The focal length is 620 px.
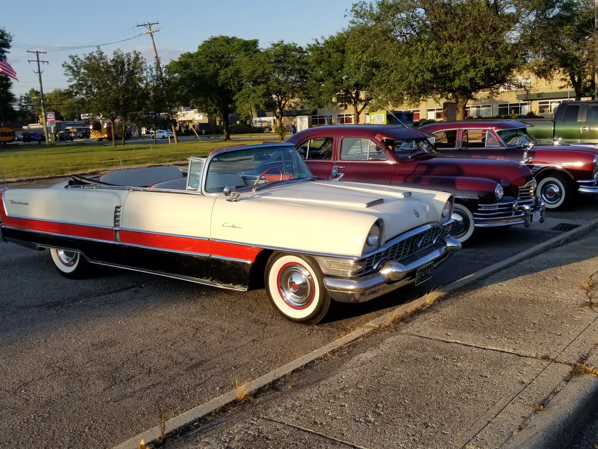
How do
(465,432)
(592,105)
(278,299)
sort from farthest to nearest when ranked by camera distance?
(592,105) → (278,299) → (465,432)

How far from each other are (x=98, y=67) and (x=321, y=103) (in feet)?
71.8

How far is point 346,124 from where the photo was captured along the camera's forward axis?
9216 mm

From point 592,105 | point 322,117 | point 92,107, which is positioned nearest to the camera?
point 592,105

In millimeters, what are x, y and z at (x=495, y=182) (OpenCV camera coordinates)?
(2597, -559, 8059)

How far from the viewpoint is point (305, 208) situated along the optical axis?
16.5 ft

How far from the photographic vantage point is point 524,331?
463 cm

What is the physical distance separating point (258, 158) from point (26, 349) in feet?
8.62

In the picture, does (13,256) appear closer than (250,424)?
No

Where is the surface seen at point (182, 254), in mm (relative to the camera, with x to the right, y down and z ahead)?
(-1050, 272, 5683)

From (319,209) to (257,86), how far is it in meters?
55.9

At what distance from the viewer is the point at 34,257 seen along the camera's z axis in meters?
8.21

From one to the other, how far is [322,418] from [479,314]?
2.17 metres

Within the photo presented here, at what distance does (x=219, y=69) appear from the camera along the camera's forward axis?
6615 centimetres

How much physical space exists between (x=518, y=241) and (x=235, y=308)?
450 centimetres

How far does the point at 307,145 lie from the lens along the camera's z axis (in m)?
9.45

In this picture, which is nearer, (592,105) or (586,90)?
(592,105)

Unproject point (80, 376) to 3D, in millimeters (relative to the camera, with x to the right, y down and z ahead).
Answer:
(-1501, 1047, 4339)

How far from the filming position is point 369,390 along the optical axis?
12.3ft

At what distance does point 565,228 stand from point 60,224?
7002 millimetres

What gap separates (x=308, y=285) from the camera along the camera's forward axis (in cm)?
507

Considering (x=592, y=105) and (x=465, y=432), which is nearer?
(x=465, y=432)

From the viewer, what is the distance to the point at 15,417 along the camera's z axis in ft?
12.4
